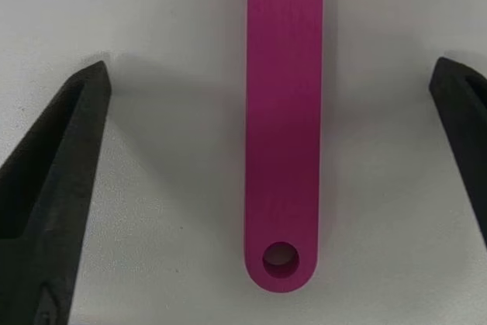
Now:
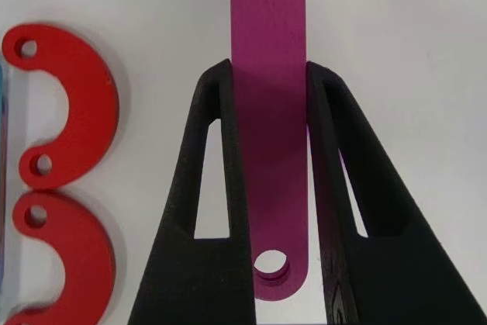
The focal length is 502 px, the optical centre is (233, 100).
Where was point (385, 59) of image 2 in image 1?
out of view
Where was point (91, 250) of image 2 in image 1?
out of view
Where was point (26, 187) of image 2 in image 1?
out of view
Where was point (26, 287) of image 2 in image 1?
out of view
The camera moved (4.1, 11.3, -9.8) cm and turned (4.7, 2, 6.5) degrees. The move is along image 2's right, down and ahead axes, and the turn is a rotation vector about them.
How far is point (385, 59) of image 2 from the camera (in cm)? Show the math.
Same point in image 1: out of view, so can't triangulate
Estimated depth ≈ 22.6 cm
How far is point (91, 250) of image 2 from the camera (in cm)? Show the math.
Same point in image 1: out of view, so can't triangulate
Estimated depth ≈ 21.5 cm
